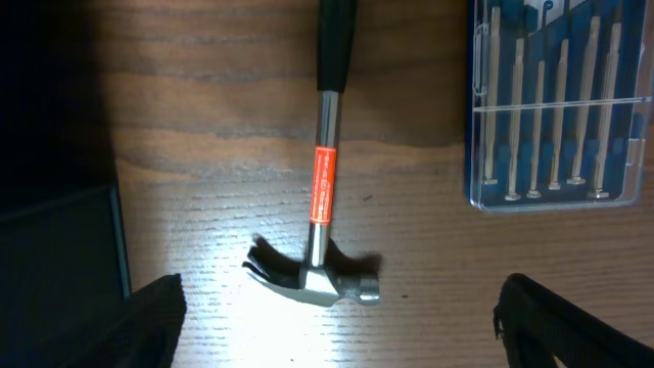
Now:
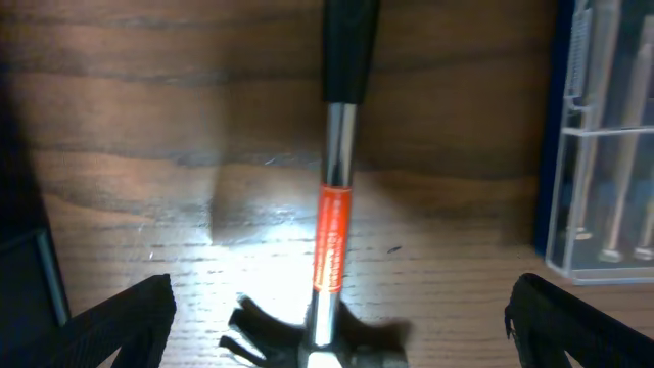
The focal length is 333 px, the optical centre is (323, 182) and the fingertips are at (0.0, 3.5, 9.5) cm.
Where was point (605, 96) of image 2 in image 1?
[497, 87]
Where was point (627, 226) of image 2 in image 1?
[521, 175]
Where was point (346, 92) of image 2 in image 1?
[333, 83]
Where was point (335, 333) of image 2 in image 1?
[325, 258]
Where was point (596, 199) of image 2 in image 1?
[498, 156]
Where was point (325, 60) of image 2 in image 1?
[319, 60]
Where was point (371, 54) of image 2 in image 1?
[349, 56]
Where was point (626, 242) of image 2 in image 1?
[522, 187]
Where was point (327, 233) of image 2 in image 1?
[320, 180]
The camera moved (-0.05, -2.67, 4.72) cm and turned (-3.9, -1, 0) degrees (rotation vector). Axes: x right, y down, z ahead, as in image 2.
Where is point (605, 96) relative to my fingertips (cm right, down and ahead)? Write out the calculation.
In image 1: (497, 87)
Lens distortion: small
Without the rotation = (497, 87) rotated by (3.9, 1, 0) degrees = (508, 61)
Parallax in x = 508 - 605 = -97 px
Pixels from centre = 508 - 323 = 185 px
Depth = (focal length × move right - pixels from centre × move ahead) / parallax = (333 × (-0.05) - 185 × 4.72) / (-97) = (-16.65 - 873.2) / (-97) = -889.85 / (-97) = 9.2 cm
Right of the camera = (x - centre x) × depth / focal length = (605 - 323) × 9.2 / 333 = 7.8 cm
Down from the camera = (y - centre y) × depth / focal length = (96 - 182) × 9.2 / 333 = -2.4 cm
Offset = (right, down, depth) - fingertips = (7.8, -2.4, 9.2) - (0.0, 3.5, 9.5) = (7.8, -5.9, -0.3) cm
Between the fingers? no
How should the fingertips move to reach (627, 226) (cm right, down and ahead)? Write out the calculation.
In image 1: (521, 175)
Lens distortion: small
Without the rotation = (521, 175) rotated by (3.9, 1, 0) degrees = (530, 152)
Parallax in x = 530 - 627 = -97 px
Pixels from centre = 530 - 323 = 207 px
Depth = (focal length × move right - pixels from centre × move ahead) / parallax = (333 × (-0.05) - 207 × 4.72) / (-97) = (-16.65 - 977.04) / (-97) = -993.69 / (-97) = 10.2 cm
Right of the camera = (x - centre x) × depth / focal length = (627 - 323) × 10.2 / 333 = 9.3 cm
Down from the camera = (y - centre y) × depth / focal length = (226 - 182) × 10.2 / 333 = 1.3 cm
Offset = (right, down, depth) - fingertips = (9.3, 1.3, 10.2) - (0.0, 3.5, 9.5) = (9.3, -2.2, 0.7) cm
Between the fingers? no
